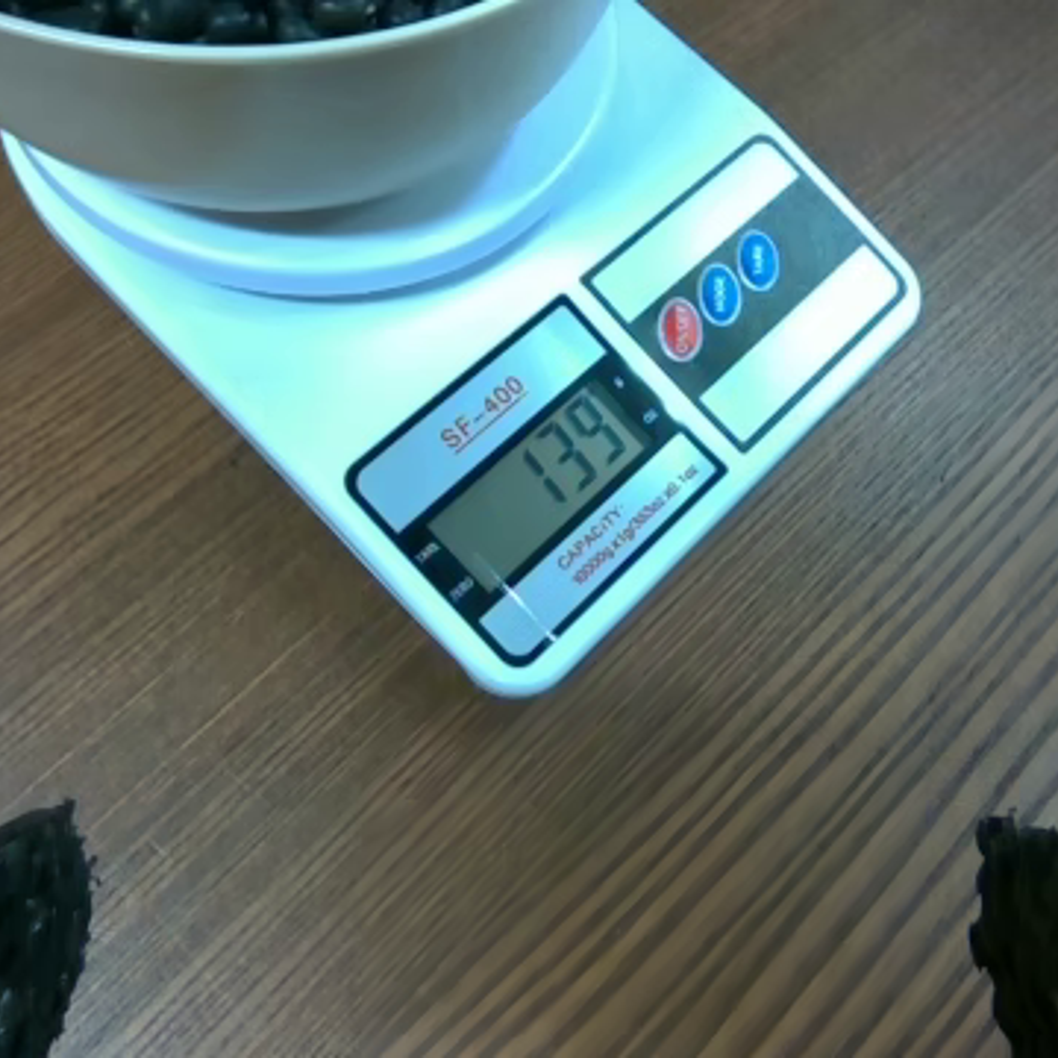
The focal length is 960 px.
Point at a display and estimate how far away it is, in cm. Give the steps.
Pixel: (586, 442)
Endpoints: (459, 559), (619, 412)
Size in pixels = √((619 - 459)² + (559 - 412)²) = 217 px
True size ≈ 4.9 cm
Distance = focal length · true size / size in pixels = 960 · 4.9 / 217 = 21.7 cm
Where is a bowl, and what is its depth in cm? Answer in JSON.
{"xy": [233, 127], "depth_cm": 14.5}
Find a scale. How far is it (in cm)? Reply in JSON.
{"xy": [521, 354], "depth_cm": 21.4}
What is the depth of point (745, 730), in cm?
21.8
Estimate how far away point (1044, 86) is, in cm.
29.0
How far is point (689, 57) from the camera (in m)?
0.24
